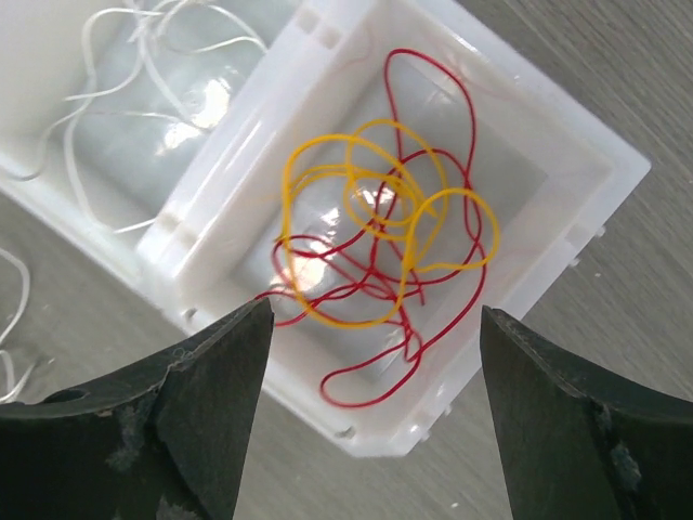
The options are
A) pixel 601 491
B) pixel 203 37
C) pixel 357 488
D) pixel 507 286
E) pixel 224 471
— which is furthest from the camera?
pixel 357 488

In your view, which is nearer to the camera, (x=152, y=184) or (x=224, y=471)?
(x=224, y=471)

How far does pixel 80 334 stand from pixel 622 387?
0.287 meters

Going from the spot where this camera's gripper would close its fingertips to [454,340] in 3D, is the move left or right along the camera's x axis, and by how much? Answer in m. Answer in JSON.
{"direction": "right", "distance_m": 0.034}

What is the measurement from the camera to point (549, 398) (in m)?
0.086

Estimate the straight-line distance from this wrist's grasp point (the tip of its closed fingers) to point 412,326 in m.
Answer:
0.108

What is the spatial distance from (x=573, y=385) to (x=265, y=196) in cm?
15.4

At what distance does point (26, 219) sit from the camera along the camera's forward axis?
0.906 ft

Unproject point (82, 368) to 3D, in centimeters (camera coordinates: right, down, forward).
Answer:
(-15.4, 6.4, 28.5)

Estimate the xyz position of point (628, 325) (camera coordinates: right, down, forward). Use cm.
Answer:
(15.0, 3.5, 23.7)

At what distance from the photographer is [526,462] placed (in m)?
0.099

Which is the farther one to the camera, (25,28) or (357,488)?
(357,488)

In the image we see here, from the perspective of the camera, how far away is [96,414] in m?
0.064

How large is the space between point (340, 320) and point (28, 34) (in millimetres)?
190

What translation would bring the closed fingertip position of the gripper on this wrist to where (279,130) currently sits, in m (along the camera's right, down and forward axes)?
(-0.032, -0.064, 0.021)

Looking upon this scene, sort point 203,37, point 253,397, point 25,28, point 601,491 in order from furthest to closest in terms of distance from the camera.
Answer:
point 203,37 → point 25,28 → point 253,397 → point 601,491

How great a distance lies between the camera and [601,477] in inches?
2.59

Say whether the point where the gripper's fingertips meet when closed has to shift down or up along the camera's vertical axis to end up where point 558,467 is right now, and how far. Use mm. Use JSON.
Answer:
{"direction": "down", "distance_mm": 20}

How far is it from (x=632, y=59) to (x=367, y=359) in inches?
8.02

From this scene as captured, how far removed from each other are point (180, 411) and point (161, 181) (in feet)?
0.650

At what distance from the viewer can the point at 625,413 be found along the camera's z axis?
0.062m

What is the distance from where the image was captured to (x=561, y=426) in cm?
8.0

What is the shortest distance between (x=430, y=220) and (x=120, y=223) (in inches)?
5.98

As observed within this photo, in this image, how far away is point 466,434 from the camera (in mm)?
258

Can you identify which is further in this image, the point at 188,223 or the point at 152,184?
the point at 152,184

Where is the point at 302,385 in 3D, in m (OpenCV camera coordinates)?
(-0.020, 0.058, 0.221)

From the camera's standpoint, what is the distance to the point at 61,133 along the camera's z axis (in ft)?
0.864
